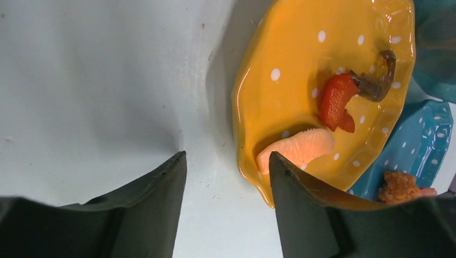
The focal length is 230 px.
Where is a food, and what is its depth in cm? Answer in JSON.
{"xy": [401, 191], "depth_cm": 26.7}
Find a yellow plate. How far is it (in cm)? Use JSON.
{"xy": [319, 37], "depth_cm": 16.8}
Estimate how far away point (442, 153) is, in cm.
33.7
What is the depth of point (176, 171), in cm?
11.9
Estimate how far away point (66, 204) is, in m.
0.130
